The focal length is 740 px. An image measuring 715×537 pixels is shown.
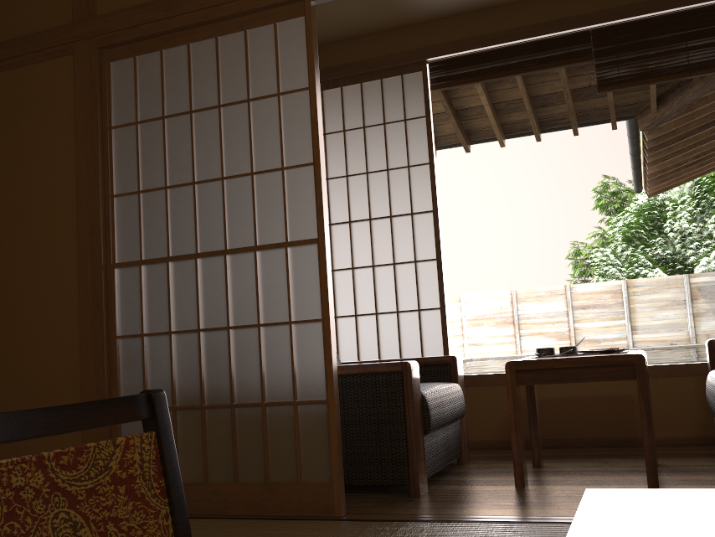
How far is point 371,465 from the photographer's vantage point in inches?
117

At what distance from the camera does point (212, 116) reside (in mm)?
6715

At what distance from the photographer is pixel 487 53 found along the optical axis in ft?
14.3

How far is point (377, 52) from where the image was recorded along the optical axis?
14.9 ft

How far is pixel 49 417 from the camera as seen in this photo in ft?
3.41

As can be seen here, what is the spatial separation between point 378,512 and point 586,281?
56.3 ft

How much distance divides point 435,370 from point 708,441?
4.70 feet

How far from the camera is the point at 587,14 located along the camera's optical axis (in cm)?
408

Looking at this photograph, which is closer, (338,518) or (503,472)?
(338,518)

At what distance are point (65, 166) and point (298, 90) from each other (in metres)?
1.11

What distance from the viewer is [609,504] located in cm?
99

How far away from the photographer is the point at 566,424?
3.97 meters

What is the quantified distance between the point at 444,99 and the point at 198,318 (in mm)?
3125

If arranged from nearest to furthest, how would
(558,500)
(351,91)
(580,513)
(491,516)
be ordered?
1. (580,513)
2. (491,516)
3. (558,500)
4. (351,91)

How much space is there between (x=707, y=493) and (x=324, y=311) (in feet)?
5.96

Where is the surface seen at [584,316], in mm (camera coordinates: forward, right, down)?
(9813, 3028, 636)

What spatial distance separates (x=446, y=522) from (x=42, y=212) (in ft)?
6.98

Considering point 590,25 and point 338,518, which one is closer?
point 338,518

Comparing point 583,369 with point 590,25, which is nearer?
point 583,369

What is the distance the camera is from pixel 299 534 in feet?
7.97

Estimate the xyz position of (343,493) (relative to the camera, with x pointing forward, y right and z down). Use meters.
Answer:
(2.67, -0.05, 0.81)

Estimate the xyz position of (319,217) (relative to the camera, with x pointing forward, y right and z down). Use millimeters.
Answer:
(2761, -141, -190)

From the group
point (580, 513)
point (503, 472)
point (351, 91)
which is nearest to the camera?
point (580, 513)
